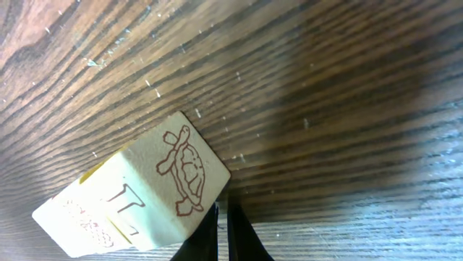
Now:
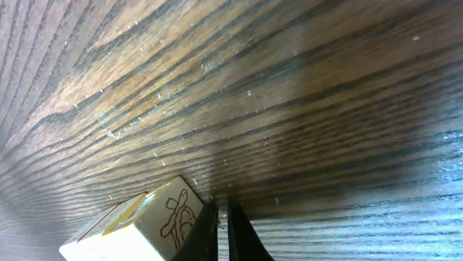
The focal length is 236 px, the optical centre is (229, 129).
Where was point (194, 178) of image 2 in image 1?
[197, 109]
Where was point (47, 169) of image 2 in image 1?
[20, 129]
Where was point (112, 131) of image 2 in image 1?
[94, 59]
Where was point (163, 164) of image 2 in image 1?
[158, 94]
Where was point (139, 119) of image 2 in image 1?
[127, 32]
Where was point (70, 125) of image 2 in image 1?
[42, 61]
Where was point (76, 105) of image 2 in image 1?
[48, 29]
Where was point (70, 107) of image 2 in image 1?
[41, 34]
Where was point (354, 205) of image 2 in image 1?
[415, 113]
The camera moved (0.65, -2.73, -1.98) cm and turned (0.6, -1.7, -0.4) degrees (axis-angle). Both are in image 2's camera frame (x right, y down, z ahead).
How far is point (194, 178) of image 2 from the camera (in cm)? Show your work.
Same point in image 1: (197, 109)
Lens distortion: small
Without the rotation = (197, 109) rotated by (-0.6, 1.7, 0.4) degrees = (204, 111)
Disparity in y = 111 − 178 = -67 px
Pixels from centre = 111 − 129 = -18 px
Depth = (focal length × move down − pixels from centre × move ahead) ÷ disparity = (236 × (-2.73) − (-18) × (-1.98)) ÷ (-67) = (-644.28 − 35.64) ÷ (-67) = -679.92 ÷ (-67) = 10.1 cm
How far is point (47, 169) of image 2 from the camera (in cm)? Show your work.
Same point in image 1: (20, 129)
Lens distortion: small
Without the rotation = (20, 129) rotated by (-0.6, 1.7, 0.4) degrees = (32, 130)
Disparity in y = 130 − 169 = -39 px
Pixels from centre = 130 − 129 = 1 px
Depth = (focal length × move down − pixels from centre × move ahead) ÷ disparity = (236 × (-2.73) − 1 × (-1.98)) ÷ (-39) = (-644.28 − (-1.98)) ÷ (-39) = -642.3 ÷ (-39) = 16.5 cm
